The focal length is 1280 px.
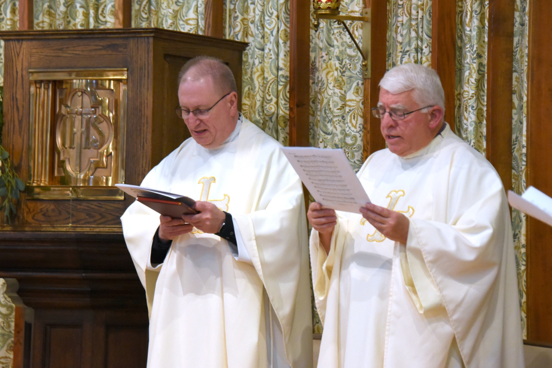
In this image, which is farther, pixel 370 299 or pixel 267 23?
pixel 267 23

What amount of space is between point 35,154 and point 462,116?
2583 mm

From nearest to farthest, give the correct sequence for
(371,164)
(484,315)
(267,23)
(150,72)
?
(484,315)
(371,164)
(150,72)
(267,23)

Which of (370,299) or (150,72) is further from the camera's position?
(150,72)

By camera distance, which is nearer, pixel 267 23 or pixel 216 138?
pixel 216 138

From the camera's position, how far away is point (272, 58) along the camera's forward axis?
857cm

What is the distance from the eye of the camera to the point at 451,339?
5004mm

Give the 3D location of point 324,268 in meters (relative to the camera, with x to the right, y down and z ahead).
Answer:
(0.22, 0.39, 5.80)

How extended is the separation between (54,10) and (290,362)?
169 inches

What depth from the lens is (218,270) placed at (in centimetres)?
610

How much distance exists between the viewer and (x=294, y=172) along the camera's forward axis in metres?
6.41

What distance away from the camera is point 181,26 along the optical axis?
9.12 m

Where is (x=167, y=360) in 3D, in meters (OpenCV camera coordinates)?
(-0.51, 0.84, 6.06)

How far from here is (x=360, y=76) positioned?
8391 mm

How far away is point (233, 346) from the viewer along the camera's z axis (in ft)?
19.3

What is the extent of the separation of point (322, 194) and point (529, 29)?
2324 millimetres

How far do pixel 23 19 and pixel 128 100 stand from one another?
195 cm

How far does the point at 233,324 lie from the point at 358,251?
2.44ft

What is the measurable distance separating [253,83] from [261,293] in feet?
9.40

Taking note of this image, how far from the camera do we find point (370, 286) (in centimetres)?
540

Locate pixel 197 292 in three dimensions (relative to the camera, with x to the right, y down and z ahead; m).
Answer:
(-0.38, 0.52, 6.10)

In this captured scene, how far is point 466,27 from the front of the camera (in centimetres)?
767

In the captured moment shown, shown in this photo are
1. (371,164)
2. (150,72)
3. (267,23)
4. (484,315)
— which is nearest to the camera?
(484,315)
